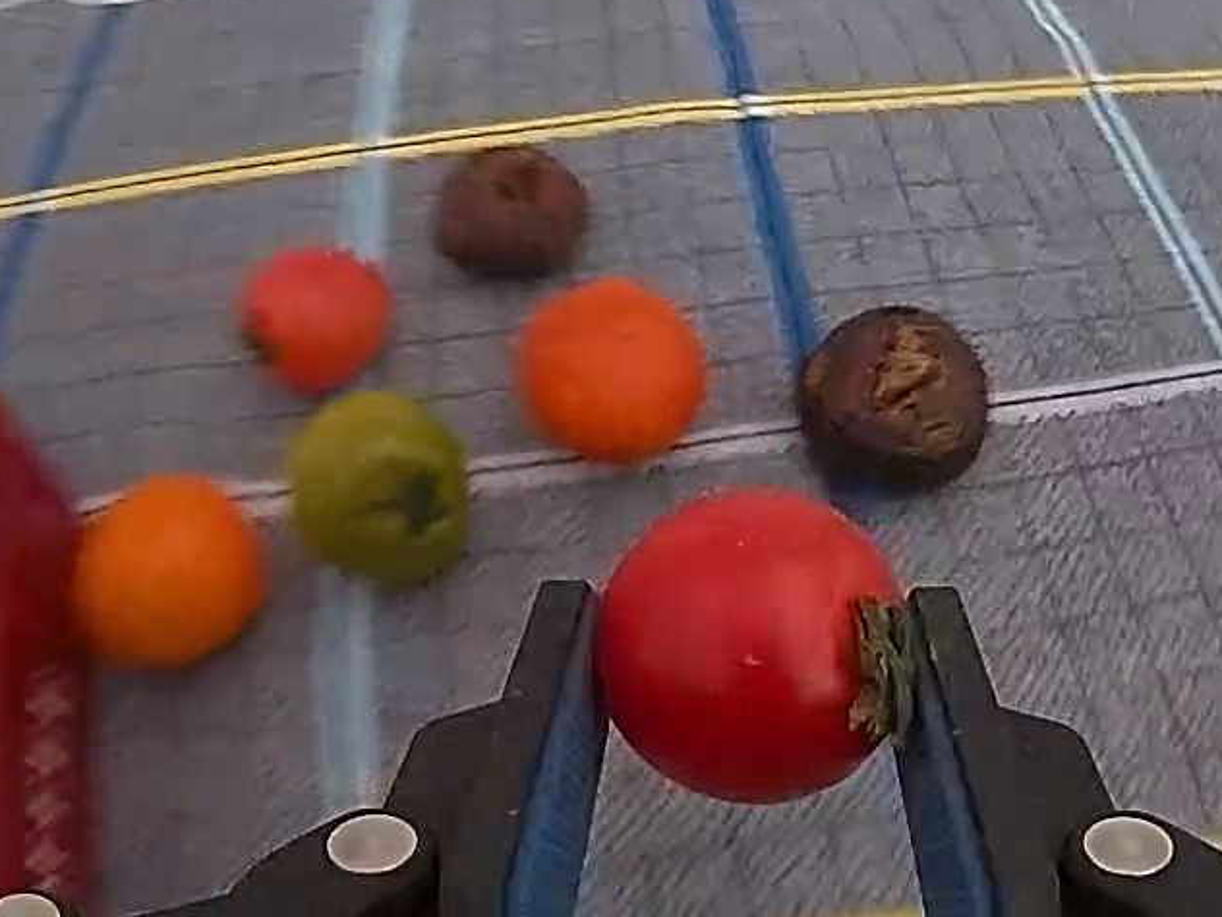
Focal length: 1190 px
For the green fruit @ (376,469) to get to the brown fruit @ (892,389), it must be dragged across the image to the right.
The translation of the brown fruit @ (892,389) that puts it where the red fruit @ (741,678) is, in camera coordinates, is 3.0 centimetres to the left, 2.0 centimetres down and 11.8 centimetres back.
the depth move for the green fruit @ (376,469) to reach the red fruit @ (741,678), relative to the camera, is closer
